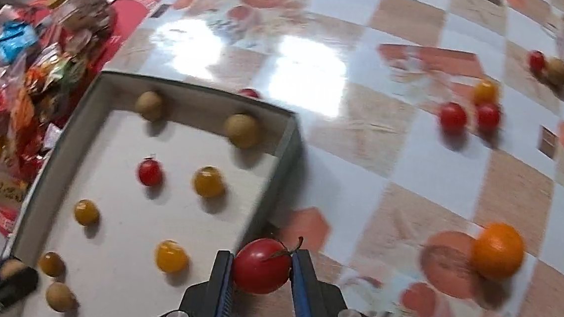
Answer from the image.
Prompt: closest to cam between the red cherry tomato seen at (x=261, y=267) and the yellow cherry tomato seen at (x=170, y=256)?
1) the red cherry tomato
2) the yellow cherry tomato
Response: 1

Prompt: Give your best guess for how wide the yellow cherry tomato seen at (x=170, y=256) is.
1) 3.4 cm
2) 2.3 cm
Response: 2

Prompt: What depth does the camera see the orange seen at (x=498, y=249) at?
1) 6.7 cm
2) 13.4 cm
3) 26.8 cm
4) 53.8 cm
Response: 2

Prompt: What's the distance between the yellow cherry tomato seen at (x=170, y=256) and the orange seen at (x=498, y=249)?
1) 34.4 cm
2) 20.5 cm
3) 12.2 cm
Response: 2

